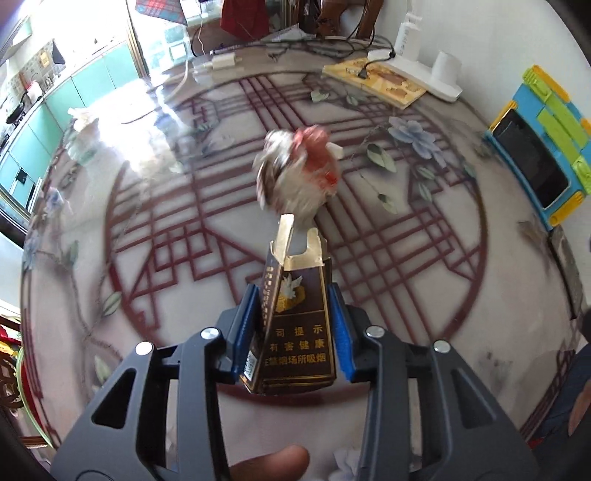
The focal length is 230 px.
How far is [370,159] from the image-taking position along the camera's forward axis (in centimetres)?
21.6

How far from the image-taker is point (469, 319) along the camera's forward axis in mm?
141

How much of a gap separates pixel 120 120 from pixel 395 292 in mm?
457

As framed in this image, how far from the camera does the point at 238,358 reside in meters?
0.07

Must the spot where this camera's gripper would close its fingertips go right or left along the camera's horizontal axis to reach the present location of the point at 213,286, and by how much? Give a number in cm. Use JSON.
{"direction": "left", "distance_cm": 5.9}

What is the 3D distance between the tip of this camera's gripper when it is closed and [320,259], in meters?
0.03

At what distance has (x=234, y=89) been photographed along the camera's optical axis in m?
0.28

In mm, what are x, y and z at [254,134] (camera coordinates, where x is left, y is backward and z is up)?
(43, -230, 106)

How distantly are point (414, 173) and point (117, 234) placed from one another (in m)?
0.31

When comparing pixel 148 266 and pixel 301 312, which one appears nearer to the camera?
pixel 301 312

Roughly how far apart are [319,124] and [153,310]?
0.25 meters

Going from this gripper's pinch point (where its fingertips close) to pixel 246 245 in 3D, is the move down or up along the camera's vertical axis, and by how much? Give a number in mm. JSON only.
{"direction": "up", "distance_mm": 25}

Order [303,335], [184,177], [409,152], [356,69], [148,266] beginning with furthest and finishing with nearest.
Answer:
1. [356,69]
2. [409,152]
3. [184,177]
4. [148,266]
5. [303,335]

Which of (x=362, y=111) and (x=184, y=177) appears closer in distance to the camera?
(x=184, y=177)

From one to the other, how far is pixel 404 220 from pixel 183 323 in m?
0.20

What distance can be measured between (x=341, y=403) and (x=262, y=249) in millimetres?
127

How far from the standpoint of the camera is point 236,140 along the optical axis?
225 mm

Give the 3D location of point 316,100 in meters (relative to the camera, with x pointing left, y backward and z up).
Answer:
(-0.030, -0.266, 0.175)

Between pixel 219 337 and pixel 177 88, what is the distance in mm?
403

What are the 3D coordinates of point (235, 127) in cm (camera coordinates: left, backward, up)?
(6.8, -23.7, 12.1)

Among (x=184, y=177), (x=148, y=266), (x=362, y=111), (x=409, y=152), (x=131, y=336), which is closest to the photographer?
(x=131, y=336)

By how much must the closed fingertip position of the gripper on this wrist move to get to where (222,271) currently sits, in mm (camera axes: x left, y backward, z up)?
(53, -30, 6)

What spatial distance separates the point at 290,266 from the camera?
0.406 feet

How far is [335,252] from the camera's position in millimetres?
169

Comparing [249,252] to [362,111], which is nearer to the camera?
[249,252]

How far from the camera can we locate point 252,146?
0.22m

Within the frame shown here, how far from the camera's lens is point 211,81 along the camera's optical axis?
301 millimetres
